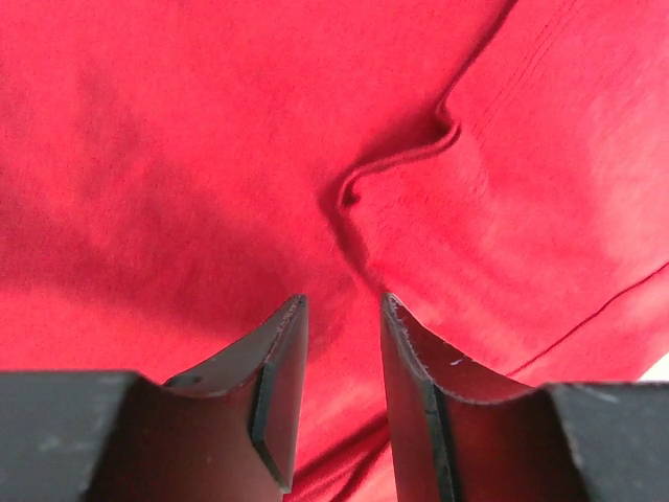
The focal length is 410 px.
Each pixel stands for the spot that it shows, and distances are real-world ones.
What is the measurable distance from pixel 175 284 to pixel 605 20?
0.194 m

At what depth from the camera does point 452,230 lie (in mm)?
166

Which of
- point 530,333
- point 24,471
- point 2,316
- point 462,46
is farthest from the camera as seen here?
point 530,333

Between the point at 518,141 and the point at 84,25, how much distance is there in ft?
0.505

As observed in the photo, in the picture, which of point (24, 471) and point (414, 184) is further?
point (414, 184)

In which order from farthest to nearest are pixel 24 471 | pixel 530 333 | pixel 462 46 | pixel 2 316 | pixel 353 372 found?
pixel 530 333 → pixel 353 372 → pixel 462 46 → pixel 2 316 → pixel 24 471

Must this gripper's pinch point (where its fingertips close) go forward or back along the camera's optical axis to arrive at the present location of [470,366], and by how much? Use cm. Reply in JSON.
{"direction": "back", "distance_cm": 6.3}

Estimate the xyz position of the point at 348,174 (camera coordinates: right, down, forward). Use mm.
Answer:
(3, -28, 146)

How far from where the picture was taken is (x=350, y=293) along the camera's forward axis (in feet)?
0.517

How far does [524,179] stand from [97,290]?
0.543ft

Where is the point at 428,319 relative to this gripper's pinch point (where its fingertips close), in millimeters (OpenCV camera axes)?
(37, 10, 25)

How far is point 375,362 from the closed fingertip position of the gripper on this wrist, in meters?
0.037

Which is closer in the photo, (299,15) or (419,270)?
(299,15)

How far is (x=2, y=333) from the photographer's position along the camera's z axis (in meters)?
0.121

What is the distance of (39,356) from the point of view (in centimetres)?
12.6

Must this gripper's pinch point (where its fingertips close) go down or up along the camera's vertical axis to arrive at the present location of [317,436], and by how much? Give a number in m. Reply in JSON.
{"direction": "down", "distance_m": 0.058}

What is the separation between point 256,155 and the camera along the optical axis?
13.3 centimetres

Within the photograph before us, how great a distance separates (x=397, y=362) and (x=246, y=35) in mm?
104

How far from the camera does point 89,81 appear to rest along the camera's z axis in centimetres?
11.2

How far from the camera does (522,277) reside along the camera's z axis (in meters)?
0.187

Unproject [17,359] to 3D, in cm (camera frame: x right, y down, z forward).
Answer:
(-9.9, 3.3, 12.4)

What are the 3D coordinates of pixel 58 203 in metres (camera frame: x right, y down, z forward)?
(-0.081, -0.014, 0.117)

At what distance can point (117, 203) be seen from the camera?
122 millimetres

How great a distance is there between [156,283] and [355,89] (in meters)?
0.093

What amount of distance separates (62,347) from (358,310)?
0.331 feet

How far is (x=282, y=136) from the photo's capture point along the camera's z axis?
0.442 feet
